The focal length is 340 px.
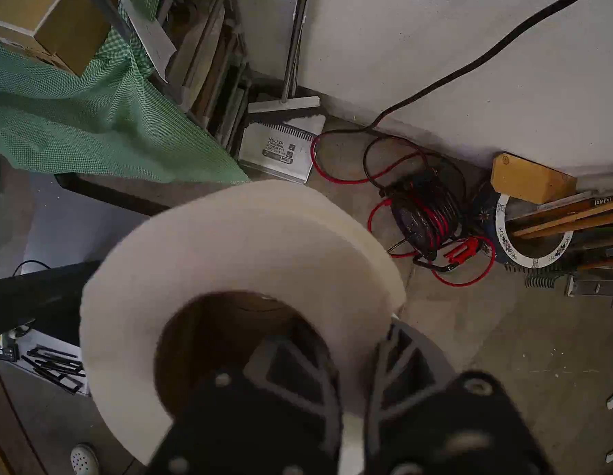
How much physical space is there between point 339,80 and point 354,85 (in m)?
0.047

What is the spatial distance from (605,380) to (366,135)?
1858mm

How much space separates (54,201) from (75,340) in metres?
0.519

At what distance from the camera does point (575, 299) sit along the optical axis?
1429 mm

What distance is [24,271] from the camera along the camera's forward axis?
1.126m

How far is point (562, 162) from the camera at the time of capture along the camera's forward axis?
38.71 inches

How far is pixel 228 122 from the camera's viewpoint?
1046 millimetres

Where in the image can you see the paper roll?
[218, 270]

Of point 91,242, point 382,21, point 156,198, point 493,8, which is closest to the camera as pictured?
point 493,8

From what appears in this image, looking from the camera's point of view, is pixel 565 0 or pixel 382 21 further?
pixel 382 21

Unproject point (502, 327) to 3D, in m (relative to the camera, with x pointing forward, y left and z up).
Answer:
(1.393, -0.879, -0.414)

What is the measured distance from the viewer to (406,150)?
1.317 m

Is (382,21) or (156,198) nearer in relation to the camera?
(382,21)

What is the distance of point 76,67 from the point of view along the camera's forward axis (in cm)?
35.8

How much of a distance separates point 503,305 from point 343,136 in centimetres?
103.6

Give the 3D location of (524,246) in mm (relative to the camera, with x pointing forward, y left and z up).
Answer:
(1197, -855, -41)

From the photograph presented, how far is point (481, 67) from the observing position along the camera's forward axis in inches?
25.93

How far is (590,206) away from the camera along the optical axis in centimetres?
90.5
